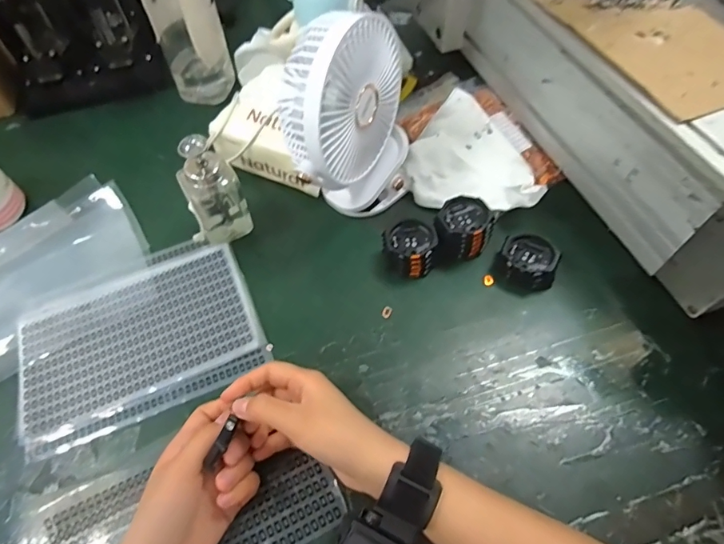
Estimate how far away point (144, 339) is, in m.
0.430
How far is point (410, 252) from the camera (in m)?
0.440
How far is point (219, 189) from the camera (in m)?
0.439
